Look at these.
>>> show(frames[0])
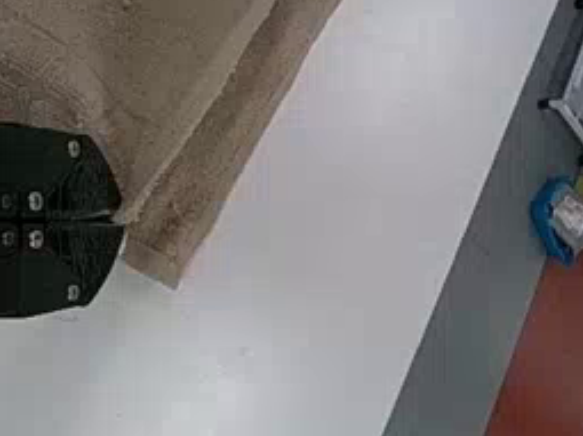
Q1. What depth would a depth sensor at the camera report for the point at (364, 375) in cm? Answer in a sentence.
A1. In camera coordinates, the point at (364, 375) has a depth of 39.1cm.

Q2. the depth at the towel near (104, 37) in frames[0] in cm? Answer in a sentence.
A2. The distance from the camera to the towel near (104, 37) in frames[0] is 25.8cm.

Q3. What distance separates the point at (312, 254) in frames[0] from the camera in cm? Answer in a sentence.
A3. Along the camera's viewing axis, the point at (312, 254) in frames[0] is 35.5cm out.

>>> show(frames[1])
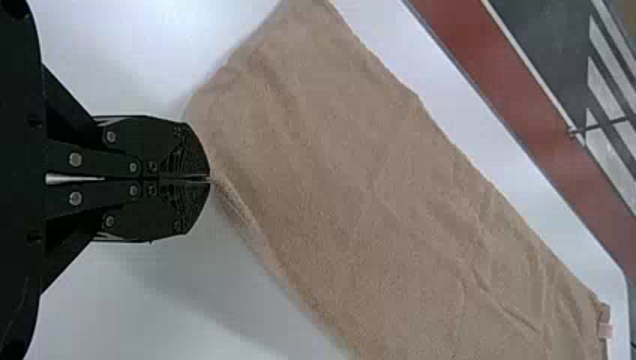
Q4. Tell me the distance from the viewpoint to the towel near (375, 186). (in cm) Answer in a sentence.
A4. The estimated depth of the towel near (375, 186) from the camera is 36.4cm.

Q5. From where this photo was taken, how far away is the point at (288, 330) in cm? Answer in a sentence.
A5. The distance from the camera to the point at (288, 330) is 28.2cm.

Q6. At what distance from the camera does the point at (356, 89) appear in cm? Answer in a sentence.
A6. The point at (356, 89) lies at roughly 38.4cm from the camera.

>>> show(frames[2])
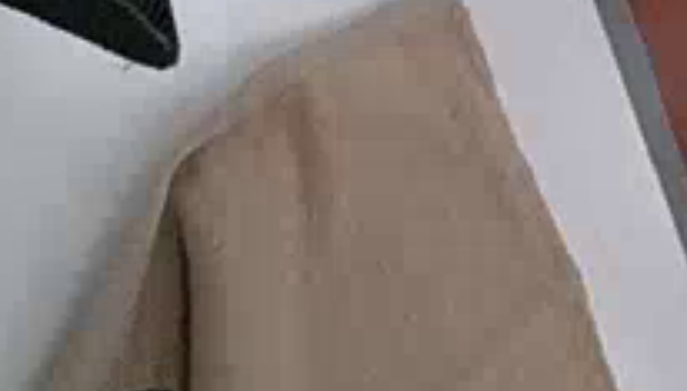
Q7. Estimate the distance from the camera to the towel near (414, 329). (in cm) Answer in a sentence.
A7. The range from the camera to the towel near (414, 329) is 35.9cm.

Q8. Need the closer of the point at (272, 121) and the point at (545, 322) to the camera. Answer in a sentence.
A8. Between the point at (272, 121) and the point at (545, 322), the one closer to the camera is the point at (272, 121).

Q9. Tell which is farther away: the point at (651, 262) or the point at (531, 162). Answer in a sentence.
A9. When the point at (651, 262) and the point at (531, 162) are compared by camera distance, the farther is the point at (651, 262).

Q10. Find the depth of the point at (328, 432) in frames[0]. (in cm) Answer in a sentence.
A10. The distance between the lens and the point at (328, 432) in frames[0] is 37.4cm.

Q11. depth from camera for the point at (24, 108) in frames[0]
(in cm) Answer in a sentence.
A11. The point at (24, 108) in frames[0] appears at a camera distance of 24.3cm.

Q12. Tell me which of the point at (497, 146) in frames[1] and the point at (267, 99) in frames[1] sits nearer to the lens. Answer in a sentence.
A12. Between the point at (497, 146) in frames[1] and the point at (267, 99) in frames[1], the lens is nearest to the point at (267, 99) in frames[1].

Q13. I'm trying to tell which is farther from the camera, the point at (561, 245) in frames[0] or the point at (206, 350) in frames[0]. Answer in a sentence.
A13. Of the point at (561, 245) in frames[0] and the point at (206, 350) in frames[0], the more remote from the camera is the point at (561, 245) in frames[0].

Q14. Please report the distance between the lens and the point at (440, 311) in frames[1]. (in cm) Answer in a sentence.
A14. The distance from the camera to the point at (440, 311) in frames[1] is 38.3cm.

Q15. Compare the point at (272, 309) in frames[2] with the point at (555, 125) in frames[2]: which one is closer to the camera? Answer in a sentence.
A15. Depth-wise, of the point at (272, 309) in frames[2] and the point at (555, 125) in frames[2], the nearer is the point at (272, 309) in frames[2].

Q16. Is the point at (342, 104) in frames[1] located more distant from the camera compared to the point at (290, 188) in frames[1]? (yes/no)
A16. Yes

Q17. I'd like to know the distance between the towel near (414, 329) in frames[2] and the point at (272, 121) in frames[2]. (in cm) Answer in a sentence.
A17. The point at (272, 121) in frames[2] lies at a distance from the towel near (414, 329) in frames[2] of about 12.2cm.

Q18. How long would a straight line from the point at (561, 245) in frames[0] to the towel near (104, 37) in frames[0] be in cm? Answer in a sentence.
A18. The Euclidean distance from the point at (561, 245) in frames[0] to the towel near (104, 37) in frames[0] measures 210.9cm.

